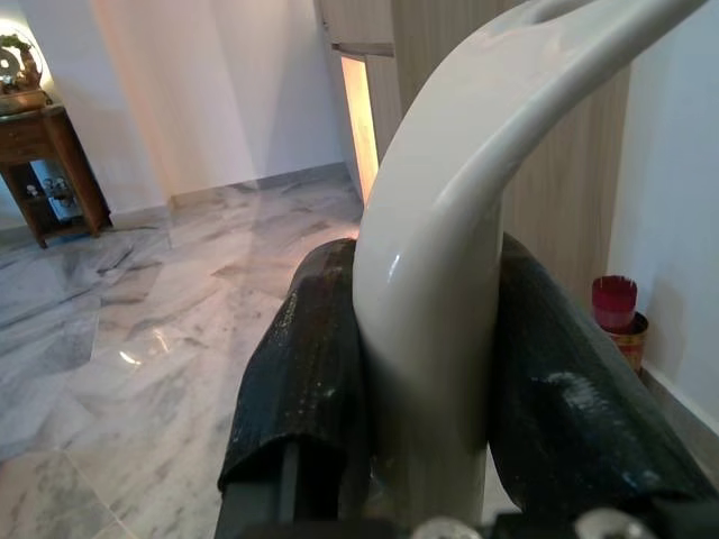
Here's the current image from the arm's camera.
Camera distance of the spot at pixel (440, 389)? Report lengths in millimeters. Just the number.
62
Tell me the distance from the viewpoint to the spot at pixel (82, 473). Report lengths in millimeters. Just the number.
1051
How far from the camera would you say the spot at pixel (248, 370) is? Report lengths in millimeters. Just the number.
62
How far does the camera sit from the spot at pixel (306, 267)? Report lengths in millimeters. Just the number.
78
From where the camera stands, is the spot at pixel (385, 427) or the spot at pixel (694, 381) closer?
spot at pixel (385, 427)
